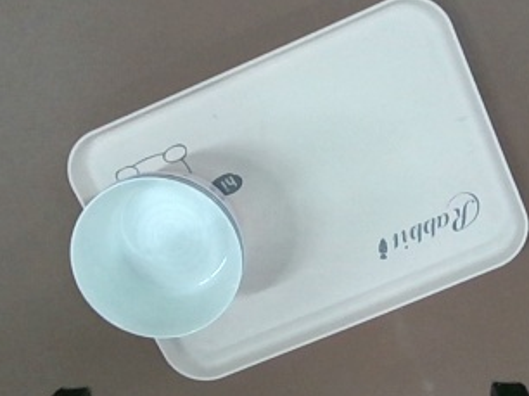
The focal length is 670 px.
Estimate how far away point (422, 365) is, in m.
0.54
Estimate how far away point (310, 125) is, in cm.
49.7
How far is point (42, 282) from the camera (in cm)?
52.8
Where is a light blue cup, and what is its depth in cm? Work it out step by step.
Pixel: (156, 244)
Endpoints: (71, 255), (242, 255)
Apparent span = 242 − 71 = 171 px
Actual span ≈ 11.7 cm
Distance = focal length × actual span / apparent span = 670 × 11.7 / 171 = 45.8 cm
